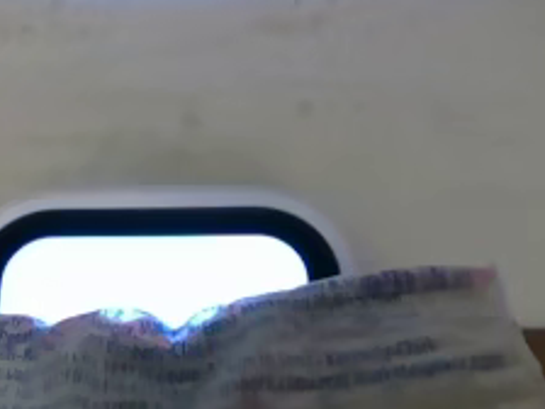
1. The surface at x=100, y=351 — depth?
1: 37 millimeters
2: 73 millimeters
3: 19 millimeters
2: 73 millimeters
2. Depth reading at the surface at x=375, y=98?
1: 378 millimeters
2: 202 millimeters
2: 202 millimeters
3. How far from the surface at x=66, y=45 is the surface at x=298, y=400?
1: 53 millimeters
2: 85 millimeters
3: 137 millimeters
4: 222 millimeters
3: 137 millimeters
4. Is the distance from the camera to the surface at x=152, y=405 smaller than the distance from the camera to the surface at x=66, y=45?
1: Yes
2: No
1: Yes
